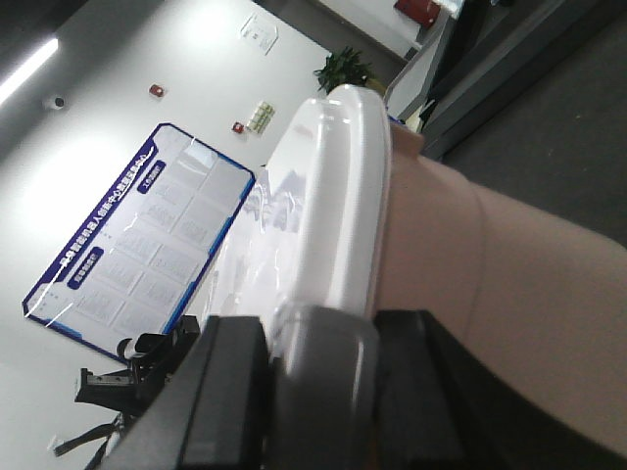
The surface at [488, 222] has a depth from the camera of 145 mm.
As far as I can tell, the surface at [424, 192] is 134 mm from the camera.
The camera sees the surface at [511, 118] at a depth of 804 mm.
